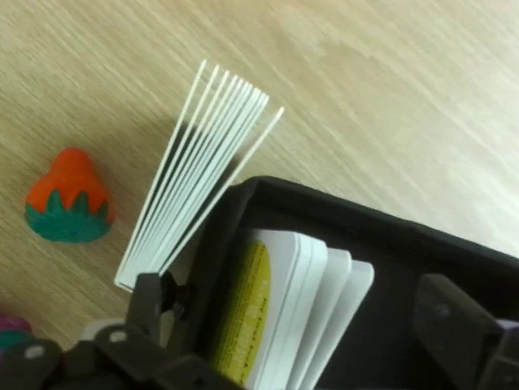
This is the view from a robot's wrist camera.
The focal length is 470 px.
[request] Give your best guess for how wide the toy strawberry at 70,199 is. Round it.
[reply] roughly 4 centimetres
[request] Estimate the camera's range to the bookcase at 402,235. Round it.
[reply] roughly 24 centimetres
